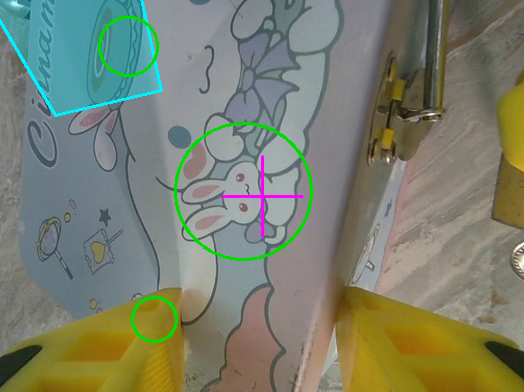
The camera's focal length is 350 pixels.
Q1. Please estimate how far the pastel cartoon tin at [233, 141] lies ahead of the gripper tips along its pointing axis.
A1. 0.7 centimeters

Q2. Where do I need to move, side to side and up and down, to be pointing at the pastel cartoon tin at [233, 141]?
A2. left 0.6 centimeters, up 4.4 centimeters

